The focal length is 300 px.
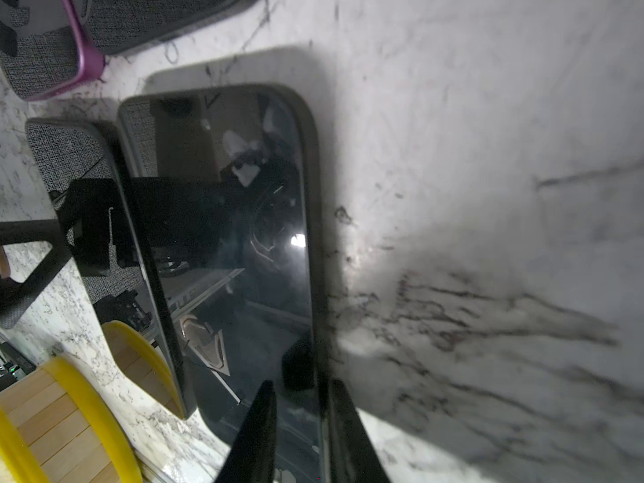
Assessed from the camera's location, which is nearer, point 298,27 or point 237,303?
point 298,27

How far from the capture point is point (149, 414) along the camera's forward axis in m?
0.209

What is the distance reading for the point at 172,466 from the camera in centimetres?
22.6

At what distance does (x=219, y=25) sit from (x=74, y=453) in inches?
12.84

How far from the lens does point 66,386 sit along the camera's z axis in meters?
0.254

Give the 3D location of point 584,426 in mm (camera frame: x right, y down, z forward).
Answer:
(54, 36, 68)

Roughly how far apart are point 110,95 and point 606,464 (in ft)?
0.547

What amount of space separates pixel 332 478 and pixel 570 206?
82 mm

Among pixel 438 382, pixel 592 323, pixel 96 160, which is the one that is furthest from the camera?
pixel 96 160

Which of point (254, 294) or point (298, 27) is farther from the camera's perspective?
point (254, 294)

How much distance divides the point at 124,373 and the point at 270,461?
0.144 meters

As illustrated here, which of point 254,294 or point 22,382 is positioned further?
point 22,382

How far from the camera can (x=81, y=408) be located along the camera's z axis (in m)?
0.249

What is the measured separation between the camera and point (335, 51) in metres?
0.060

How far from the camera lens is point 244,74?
72 millimetres

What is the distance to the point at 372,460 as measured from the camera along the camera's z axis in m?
0.065

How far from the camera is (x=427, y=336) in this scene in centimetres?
7.7

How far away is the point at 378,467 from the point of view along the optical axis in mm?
64

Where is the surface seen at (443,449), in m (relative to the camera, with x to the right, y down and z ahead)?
(0.034, 0.055, 0.089)

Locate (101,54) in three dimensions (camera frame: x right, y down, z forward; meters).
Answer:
(-0.073, -0.058, 0.090)

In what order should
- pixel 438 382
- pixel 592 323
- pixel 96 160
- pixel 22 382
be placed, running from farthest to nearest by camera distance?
pixel 22 382
pixel 96 160
pixel 438 382
pixel 592 323

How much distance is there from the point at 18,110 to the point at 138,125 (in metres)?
0.118

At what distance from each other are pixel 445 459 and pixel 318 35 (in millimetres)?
109
